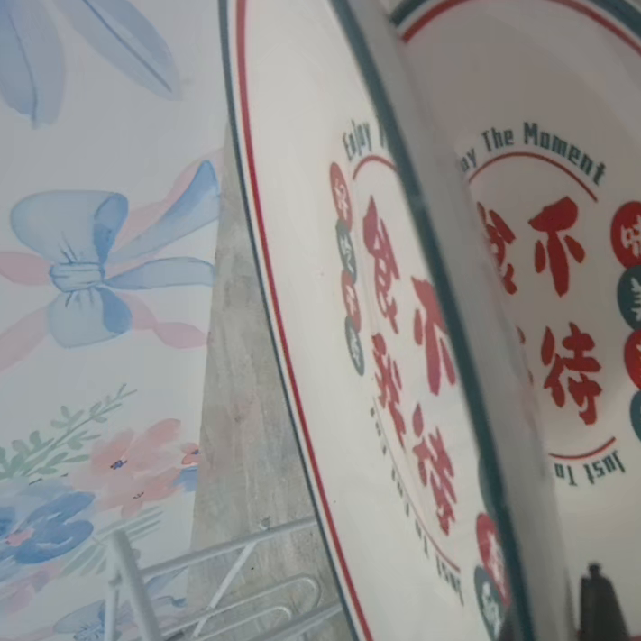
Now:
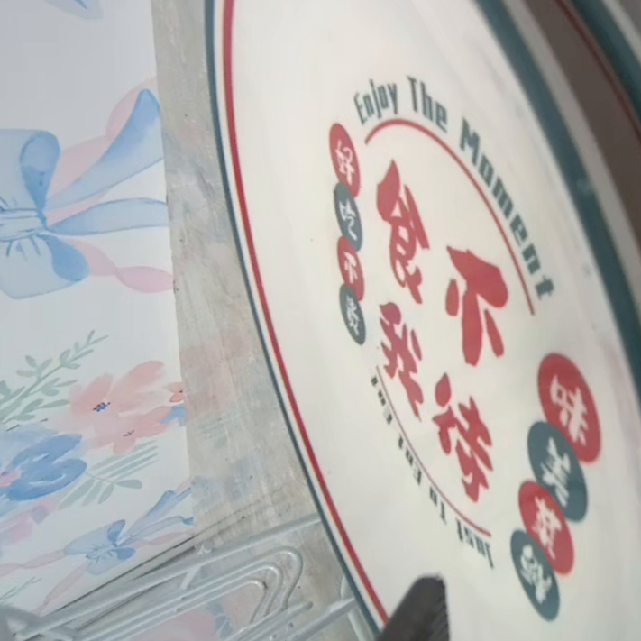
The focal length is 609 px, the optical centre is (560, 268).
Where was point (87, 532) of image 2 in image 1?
[80, 607]
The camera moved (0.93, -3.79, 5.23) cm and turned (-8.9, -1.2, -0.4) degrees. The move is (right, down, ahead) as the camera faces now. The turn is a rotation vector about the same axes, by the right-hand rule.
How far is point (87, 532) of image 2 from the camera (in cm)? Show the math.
In image 1: (80, 607)
Lens distortion: small, but non-square pixels can throw off triangulation
Estimated depth ≈ 70.1 cm
